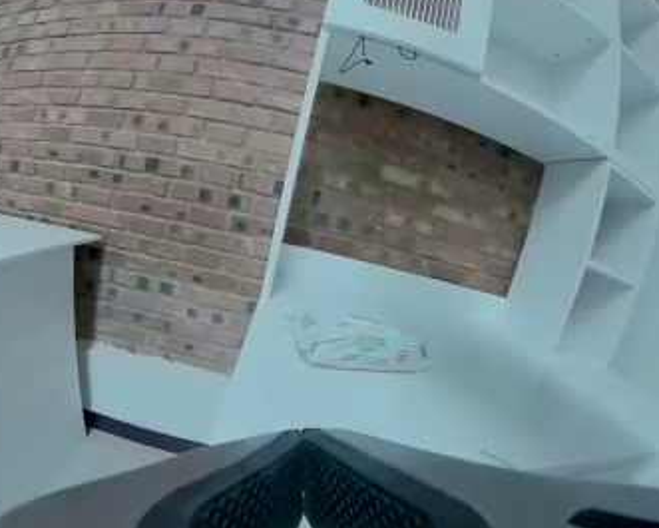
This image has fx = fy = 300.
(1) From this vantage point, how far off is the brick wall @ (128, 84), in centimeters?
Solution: Estimated at 67.7 centimeters.
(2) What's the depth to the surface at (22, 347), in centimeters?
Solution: Approximately 47.0 centimeters.
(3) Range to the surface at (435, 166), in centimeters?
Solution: It's about 83.5 centimeters away.
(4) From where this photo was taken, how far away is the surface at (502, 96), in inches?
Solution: Around 21.1 inches.
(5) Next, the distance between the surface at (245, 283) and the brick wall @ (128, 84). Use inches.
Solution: ~26.5 inches
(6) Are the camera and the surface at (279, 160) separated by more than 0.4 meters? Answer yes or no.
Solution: yes
